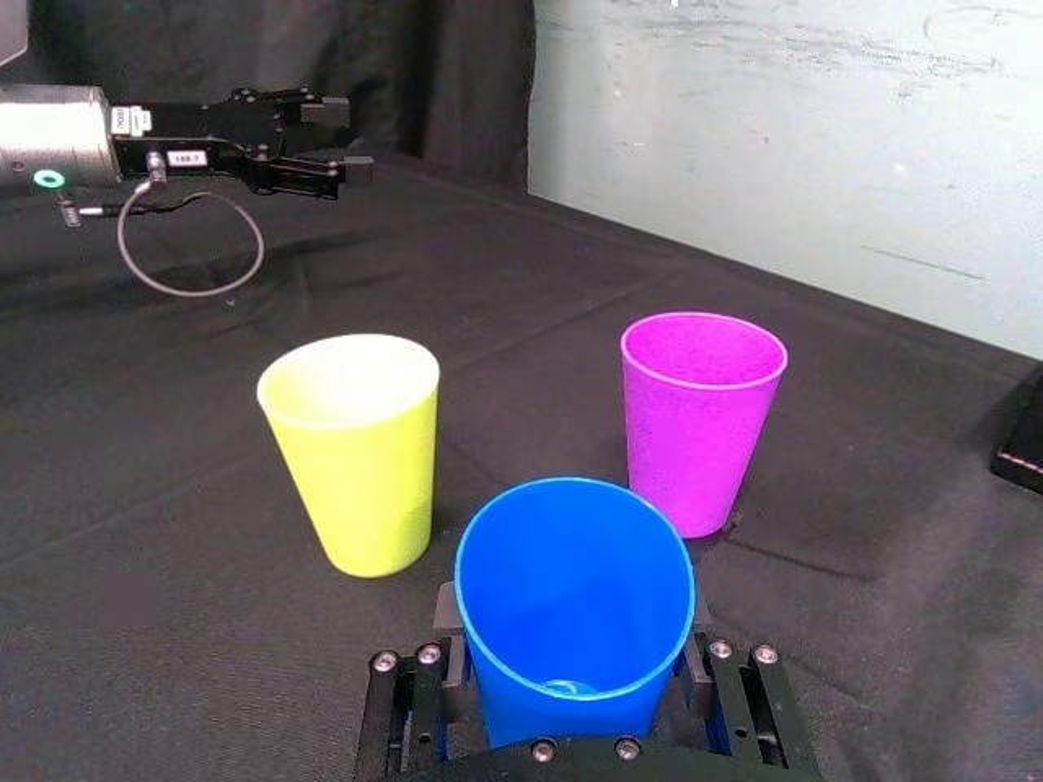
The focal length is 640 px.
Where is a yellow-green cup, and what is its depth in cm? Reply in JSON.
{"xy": [351, 448], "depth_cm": 20.9}
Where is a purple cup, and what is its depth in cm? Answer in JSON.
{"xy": [703, 414], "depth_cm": 23.0}
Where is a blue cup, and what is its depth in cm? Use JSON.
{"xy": [574, 611], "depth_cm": 18.7}
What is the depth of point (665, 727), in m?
0.20
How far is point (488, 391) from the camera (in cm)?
37.3
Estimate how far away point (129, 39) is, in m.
0.71
